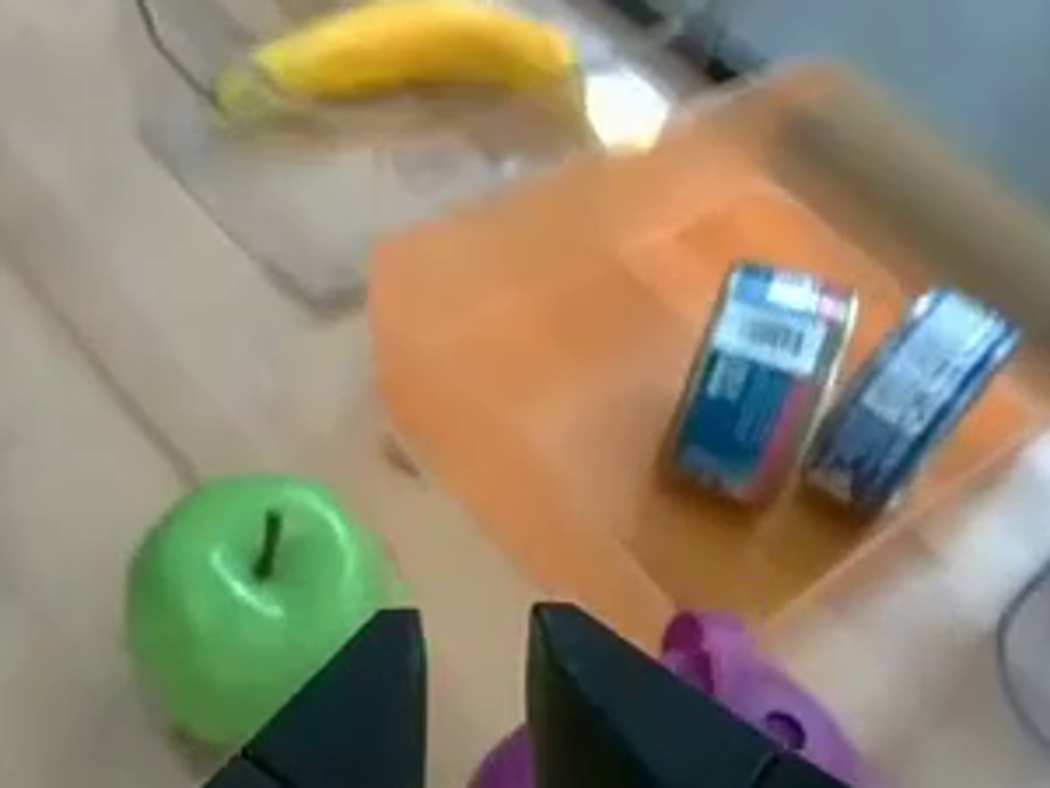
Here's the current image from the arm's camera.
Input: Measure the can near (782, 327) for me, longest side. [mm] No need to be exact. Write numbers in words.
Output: Eighty millimetres.
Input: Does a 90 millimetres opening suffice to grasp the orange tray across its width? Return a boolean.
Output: False
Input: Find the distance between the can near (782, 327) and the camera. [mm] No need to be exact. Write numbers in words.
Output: Three hundred seventy-six millimetres.
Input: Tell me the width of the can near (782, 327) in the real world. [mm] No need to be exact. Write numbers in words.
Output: Forty-three millimetres.
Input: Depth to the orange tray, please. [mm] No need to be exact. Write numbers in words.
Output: Four hundred eighty-three millimetres.
